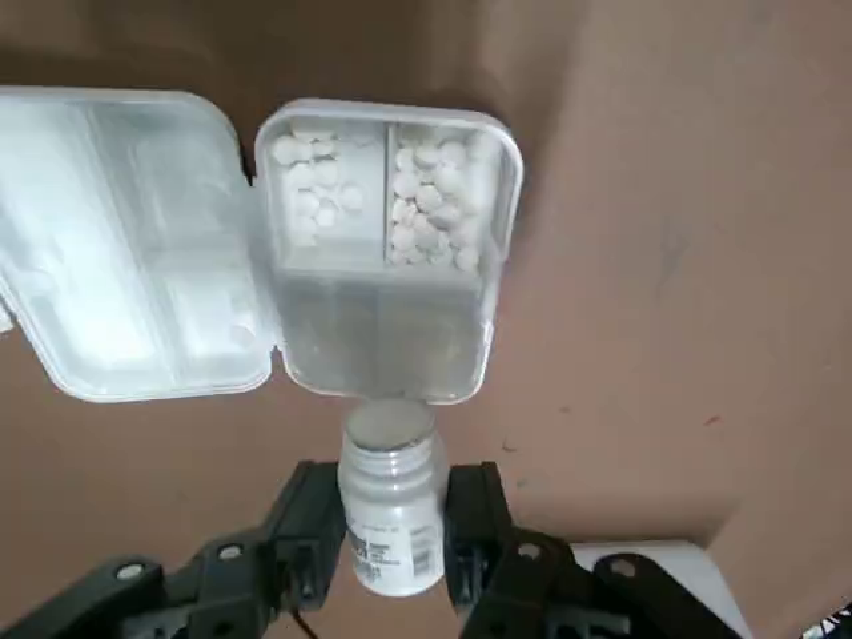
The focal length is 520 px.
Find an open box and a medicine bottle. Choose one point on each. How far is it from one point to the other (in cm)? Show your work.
Open box: at (380, 338), depth ≈ 18.4 cm
Medicine bottle: at (389, 499), depth ≈ 12.1 cm
Gap across the image ≈ 3.7 cm
Depth gap = 18.4 − 12.1 = 6.3 cm
Straight-line distance = √(gap across the image² + depth gap²) = √(3.7² + 6.3²) = 7.3 cm
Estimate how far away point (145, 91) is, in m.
0.131
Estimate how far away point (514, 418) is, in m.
0.247
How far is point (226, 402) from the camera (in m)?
0.229
